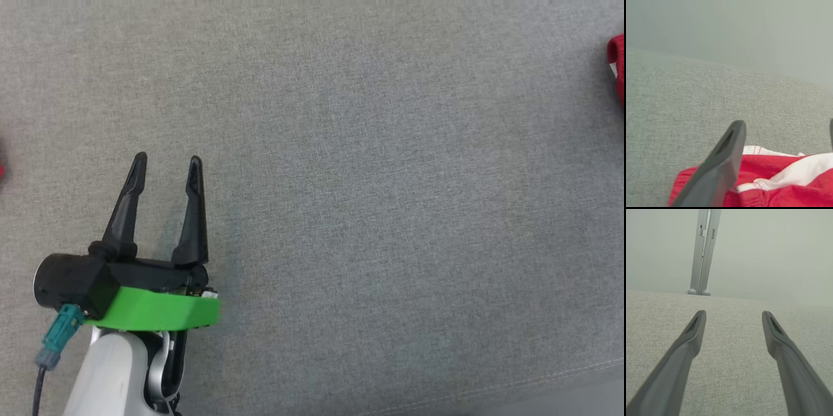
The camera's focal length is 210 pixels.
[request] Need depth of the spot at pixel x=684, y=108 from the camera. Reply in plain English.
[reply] The spot at pixel x=684, y=108 sits 9.1 in from the camera.
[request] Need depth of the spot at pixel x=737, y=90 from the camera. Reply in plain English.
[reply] The spot at pixel x=737, y=90 sits 10.7 in from the camera.
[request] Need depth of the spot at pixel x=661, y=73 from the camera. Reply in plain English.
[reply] The spot at pixel x=661, y=73 sits 10.2 in from the camera.
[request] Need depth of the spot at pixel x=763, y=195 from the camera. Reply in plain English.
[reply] The spot at pixel x=763, y=195 sits 5.6 in from the camera.
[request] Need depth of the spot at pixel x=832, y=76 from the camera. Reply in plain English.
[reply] The spot at pixel x=832, y=76 sits 26.8 in from the camera.
